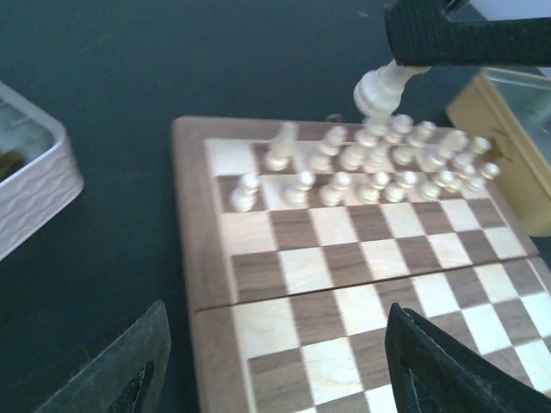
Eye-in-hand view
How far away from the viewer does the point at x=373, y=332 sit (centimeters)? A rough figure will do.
20 centimeters.
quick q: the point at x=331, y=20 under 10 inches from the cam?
No.
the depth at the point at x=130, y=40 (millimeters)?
311 millimeters.
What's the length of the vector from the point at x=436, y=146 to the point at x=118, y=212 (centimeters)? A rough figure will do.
26 centimeters.
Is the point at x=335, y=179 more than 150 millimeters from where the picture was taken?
Yes.
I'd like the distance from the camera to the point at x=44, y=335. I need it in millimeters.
176 millimeters.
